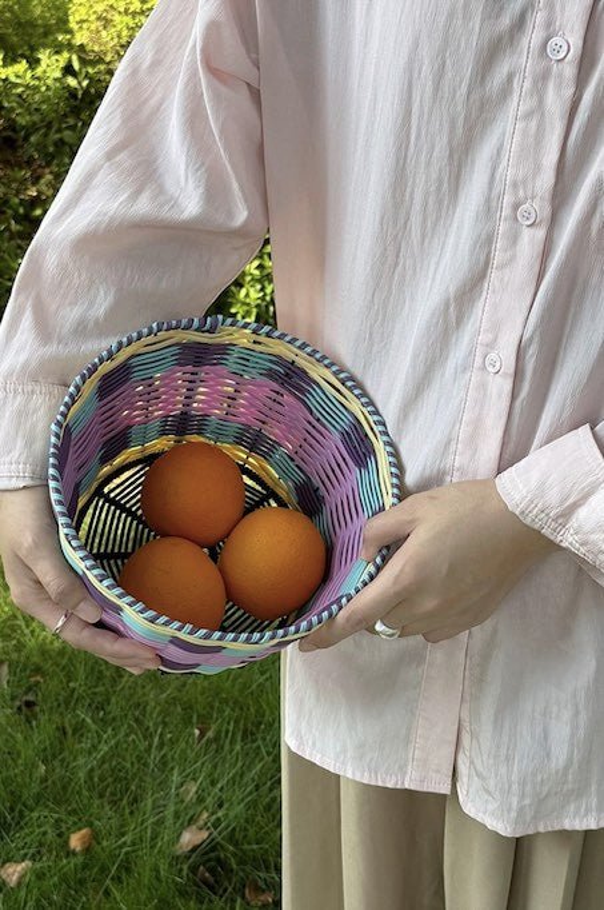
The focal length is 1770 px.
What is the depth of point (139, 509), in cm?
116.6
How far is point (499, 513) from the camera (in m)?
0.99
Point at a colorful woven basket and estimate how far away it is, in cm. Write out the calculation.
Location: (256, 428)
Endpoints: (48, 471), (398, 466)
Size in pixels = sqrt((398 - 48)**2 + (471 - 466)**2) = 350 px
Real size ~ 21.9 cm
Depth = focal length * real size / size in pixels = 1770 * 21.9 / 350 = 110.8 cm
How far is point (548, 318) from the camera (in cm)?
98.7
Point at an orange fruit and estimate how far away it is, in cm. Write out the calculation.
Location: (272, 562)
Endpoints: (247, 611), (298, 511)
Size in pixels = sqrt((298 - 247)**2 + (611 - 511)**2) = 112 px
Real size ~ 6.9 cm
Depth = focal length * real size / size in pixels = 1770 * 6.9 / 112 = 109.0 cm
